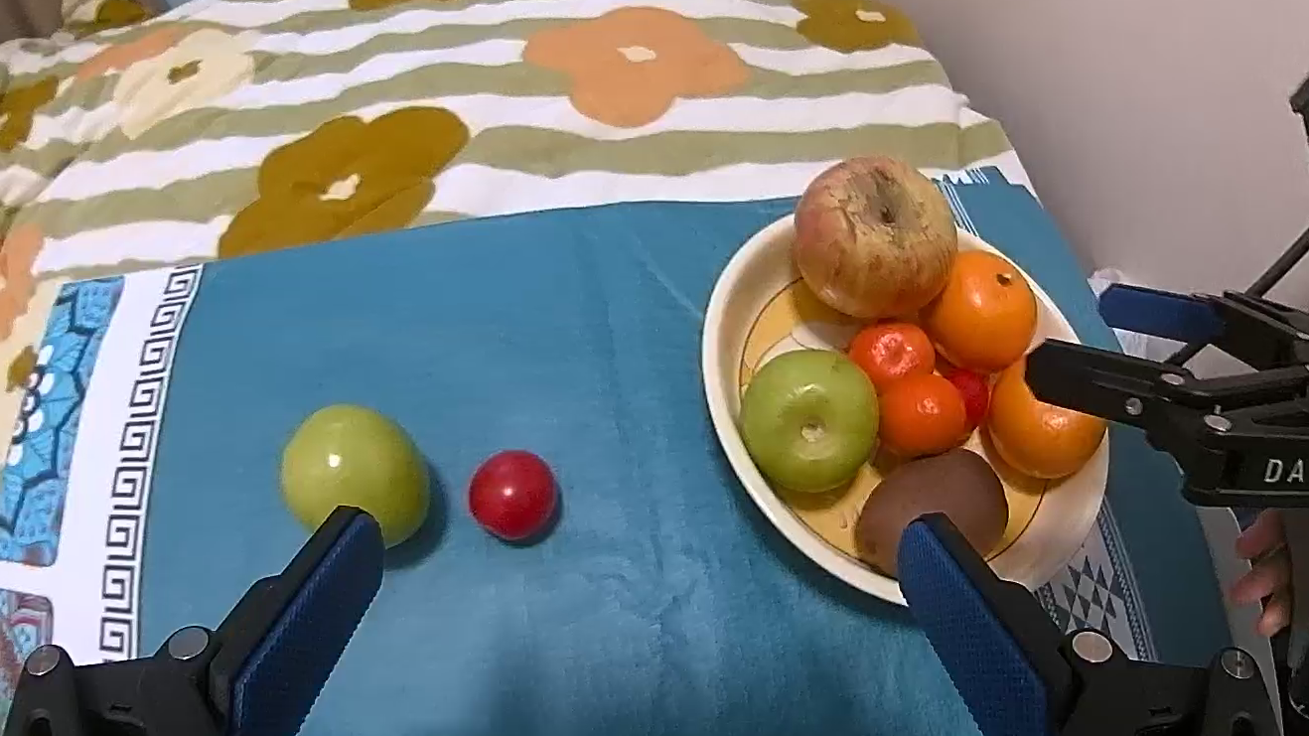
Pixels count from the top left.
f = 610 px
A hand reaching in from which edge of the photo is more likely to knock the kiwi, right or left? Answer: Right
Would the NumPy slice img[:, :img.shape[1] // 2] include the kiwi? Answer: No
